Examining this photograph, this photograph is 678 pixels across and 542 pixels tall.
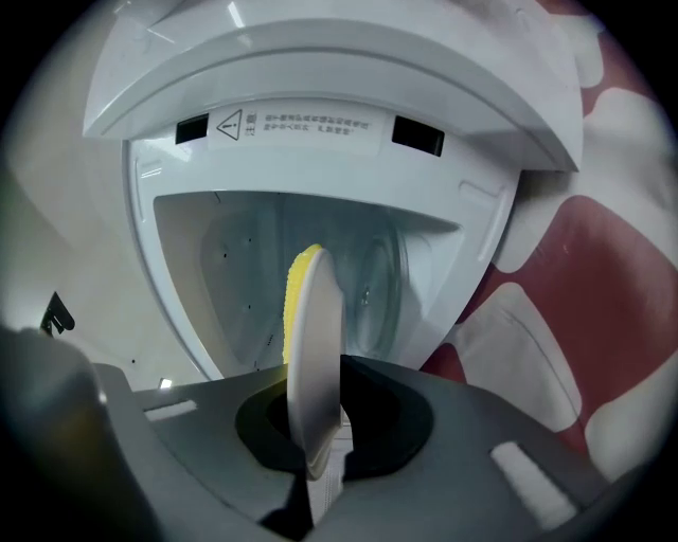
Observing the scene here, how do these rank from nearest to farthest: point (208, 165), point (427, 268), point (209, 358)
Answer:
point (208, 165)
point (427, 268)
point (209, 358)

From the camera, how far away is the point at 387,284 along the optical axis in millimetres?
168

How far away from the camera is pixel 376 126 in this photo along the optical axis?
0.049 metres

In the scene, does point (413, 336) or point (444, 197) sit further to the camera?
point (413, 336)

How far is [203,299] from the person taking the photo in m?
0.125

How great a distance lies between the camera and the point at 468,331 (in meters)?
0.105

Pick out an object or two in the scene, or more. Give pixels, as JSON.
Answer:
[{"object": "plate", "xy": [315, 360]}, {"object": "yellow strip", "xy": [293, 295]}]

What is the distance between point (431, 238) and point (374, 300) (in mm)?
122

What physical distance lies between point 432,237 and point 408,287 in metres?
0.047

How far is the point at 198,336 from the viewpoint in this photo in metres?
0.112

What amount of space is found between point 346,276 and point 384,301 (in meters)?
0.180

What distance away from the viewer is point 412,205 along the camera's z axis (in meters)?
0.065

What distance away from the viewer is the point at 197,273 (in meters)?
0.114

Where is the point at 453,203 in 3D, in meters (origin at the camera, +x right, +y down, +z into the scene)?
(0.055, -0.034, 0.063)

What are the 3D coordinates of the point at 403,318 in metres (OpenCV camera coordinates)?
(0.055, 0.039, 0.131)

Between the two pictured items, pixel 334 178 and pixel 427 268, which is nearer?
pixel 334 178

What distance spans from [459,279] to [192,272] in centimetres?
19.9

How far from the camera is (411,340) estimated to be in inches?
4.53
